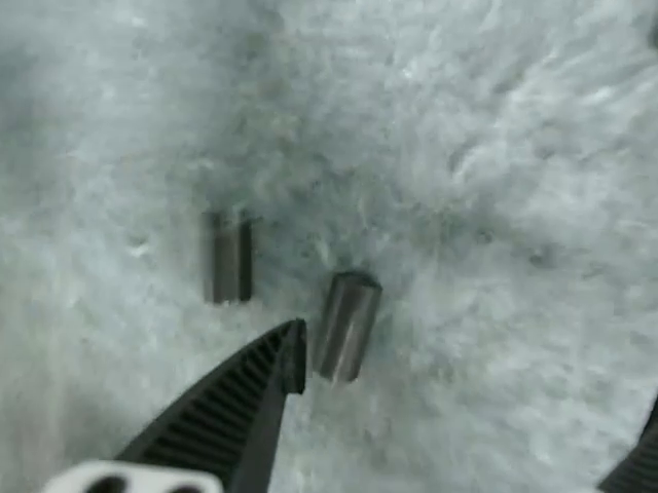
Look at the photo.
Q: camera to the sleeve at (346, 325) distance pls
I need it in inches. Just the number.
A: 6.4
Q: To pick up the sleeve at (346, 325), how wide is it across (inches)? Just the number.
A: 0.7
Q: How long is the sleeve at (346, 325), measured along its longest visible side (inches)? Just the number.
A: 1.6
